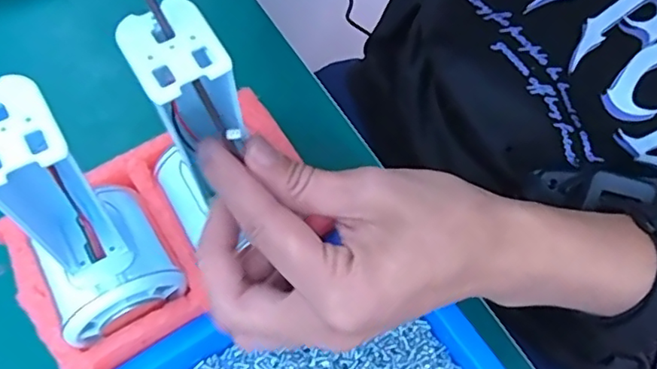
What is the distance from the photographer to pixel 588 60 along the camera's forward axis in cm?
27.7

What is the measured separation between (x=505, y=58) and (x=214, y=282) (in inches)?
8.24

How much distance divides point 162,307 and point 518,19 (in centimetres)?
22.9

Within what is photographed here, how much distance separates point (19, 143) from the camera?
15.7 cm

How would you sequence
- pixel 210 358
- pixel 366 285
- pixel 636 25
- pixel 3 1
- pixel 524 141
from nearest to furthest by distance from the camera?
pixel 366 285 < pixel 636 25 < pixel 210 358 < pixel 524 141 < pixel 3 1

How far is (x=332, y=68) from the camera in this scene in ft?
1.83

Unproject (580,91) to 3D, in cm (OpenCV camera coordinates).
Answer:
(12.8, -4.7, 28.8)

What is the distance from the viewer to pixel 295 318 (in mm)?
199

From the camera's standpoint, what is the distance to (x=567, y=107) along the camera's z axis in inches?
11.82

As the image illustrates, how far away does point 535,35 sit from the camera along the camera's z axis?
0.30 m

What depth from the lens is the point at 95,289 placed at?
9.25 inches

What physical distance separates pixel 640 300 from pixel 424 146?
0.20 m

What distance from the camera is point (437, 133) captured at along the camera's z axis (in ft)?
1.25

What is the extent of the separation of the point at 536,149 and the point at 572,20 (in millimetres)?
75

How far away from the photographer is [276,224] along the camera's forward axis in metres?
0.19

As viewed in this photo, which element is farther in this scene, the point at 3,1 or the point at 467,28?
the point at 3,1

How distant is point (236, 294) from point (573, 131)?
204mm

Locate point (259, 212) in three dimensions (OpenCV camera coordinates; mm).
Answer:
(-24, 10, 193)

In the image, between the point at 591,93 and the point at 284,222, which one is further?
the point at 591,93

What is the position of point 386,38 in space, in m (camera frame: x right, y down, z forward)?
(0.045, -0.113, 0.440)

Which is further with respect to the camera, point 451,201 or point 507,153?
point 507,153

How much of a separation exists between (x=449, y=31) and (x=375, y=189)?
0.17 meters

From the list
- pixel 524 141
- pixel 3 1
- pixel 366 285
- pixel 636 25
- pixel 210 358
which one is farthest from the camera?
pixel 3 1
